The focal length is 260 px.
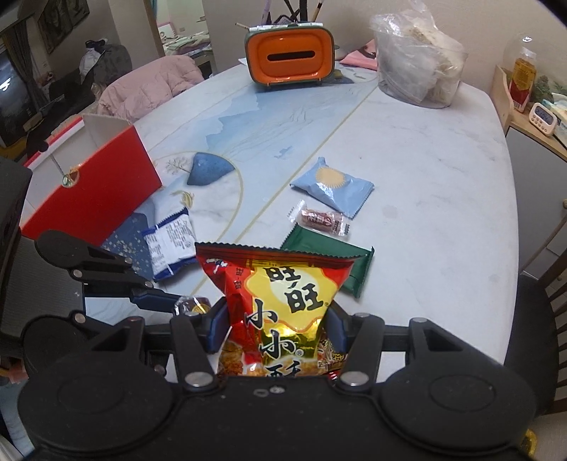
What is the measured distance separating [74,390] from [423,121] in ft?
1.81

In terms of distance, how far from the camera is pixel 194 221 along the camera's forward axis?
309mm

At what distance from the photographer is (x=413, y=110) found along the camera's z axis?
431 mm

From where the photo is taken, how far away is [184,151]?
1.352 feet

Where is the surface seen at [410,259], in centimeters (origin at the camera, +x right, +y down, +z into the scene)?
(13.3, 1.8, 24.4)

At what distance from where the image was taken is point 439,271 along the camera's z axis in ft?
0.76

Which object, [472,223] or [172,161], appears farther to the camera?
[172,161]

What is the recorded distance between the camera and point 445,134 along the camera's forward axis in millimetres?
374

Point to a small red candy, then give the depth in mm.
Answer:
[321,220], 270 mm

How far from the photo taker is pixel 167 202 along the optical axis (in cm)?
33.8

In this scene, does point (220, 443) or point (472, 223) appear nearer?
point (220, 443)

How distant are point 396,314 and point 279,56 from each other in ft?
1.74

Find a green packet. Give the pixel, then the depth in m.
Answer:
[319, 245], 0.255 m

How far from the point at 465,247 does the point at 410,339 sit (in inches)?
9.22

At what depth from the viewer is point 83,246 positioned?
16.5cm

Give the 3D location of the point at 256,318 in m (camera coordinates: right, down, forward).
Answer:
(-0.010, 0.035, 0.117)

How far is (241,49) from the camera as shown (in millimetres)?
990

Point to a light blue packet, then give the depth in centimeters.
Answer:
(333, 186), 29.7 centimeters

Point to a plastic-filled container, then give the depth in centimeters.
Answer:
(418,60), 37.3 centimeters

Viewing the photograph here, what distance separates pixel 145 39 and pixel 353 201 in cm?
228.1

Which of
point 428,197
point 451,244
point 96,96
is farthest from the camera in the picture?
point 96,96

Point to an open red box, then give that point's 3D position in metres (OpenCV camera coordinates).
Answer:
(92,184), at (-0.231, -0.071, 0.264)

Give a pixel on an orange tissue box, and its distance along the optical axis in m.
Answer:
[289,57], 0.464 m
